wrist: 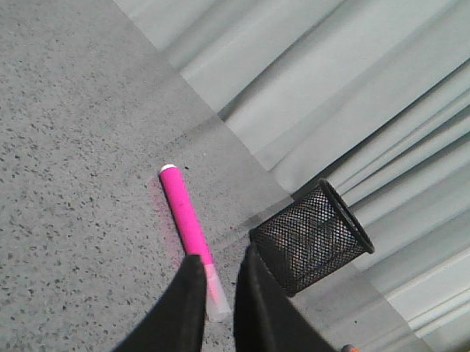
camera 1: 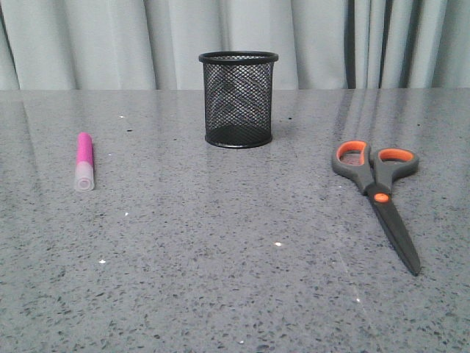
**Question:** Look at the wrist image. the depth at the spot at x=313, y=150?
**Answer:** 80.2 cm

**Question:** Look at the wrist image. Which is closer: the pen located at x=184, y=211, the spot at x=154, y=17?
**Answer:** The pen located at x=184, y=211

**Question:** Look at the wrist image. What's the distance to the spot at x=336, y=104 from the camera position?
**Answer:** 70.9 cm

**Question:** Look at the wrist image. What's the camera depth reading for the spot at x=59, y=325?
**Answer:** 17.9 cm

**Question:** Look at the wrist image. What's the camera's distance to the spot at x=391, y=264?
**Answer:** 98.3 cm

